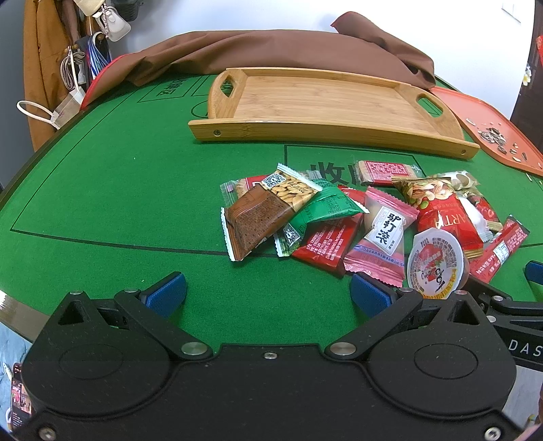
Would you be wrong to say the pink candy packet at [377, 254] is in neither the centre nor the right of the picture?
yes
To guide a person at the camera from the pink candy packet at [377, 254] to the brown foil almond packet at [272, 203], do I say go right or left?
left
